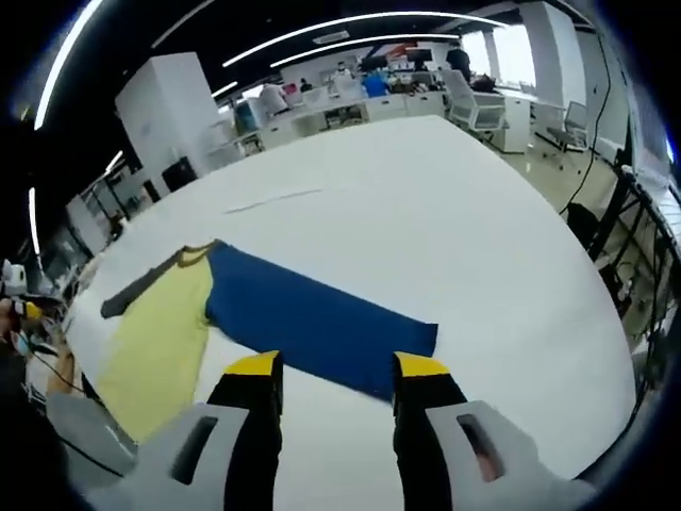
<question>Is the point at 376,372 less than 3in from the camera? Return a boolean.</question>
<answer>False</answer>
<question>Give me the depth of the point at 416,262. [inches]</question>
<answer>10.6</answer>
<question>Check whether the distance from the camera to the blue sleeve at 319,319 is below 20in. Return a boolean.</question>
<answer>True</answer>
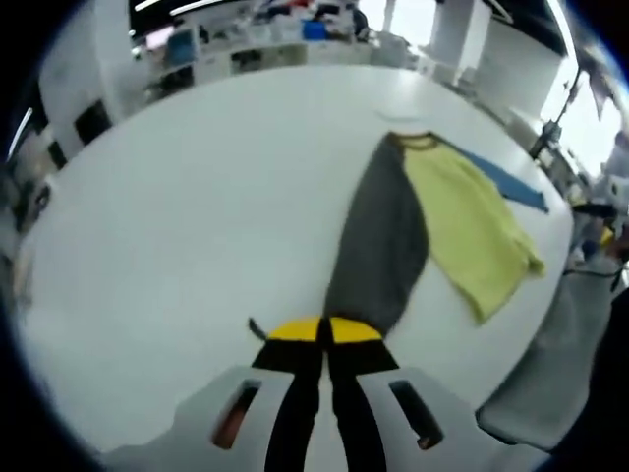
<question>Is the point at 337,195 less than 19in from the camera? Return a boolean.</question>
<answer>True</answer>
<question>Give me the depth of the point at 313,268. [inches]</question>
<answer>9.4</answer>
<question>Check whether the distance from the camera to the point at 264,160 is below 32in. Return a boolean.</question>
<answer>True</answer>
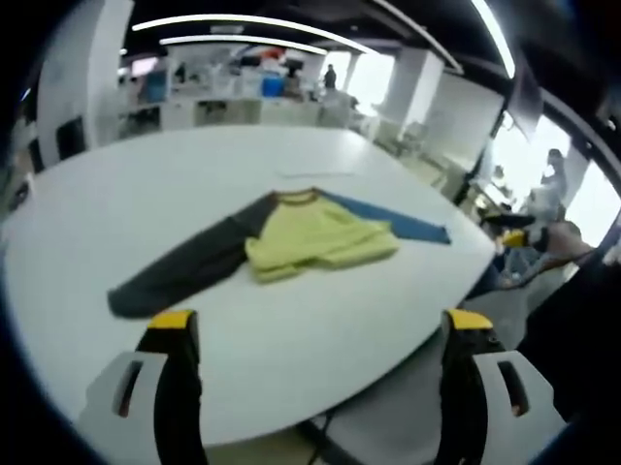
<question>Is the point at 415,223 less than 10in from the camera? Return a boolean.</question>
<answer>False</answer>
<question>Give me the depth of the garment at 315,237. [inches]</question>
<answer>17.6</answer>
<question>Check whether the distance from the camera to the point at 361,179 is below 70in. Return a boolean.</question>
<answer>True</answer>
